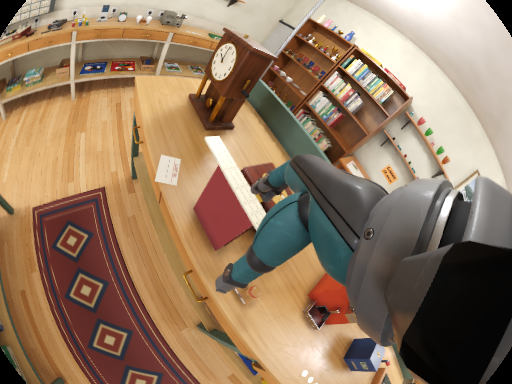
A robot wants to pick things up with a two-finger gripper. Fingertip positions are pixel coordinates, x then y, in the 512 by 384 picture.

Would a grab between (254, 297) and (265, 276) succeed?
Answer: No

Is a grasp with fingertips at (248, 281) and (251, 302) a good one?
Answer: Yes

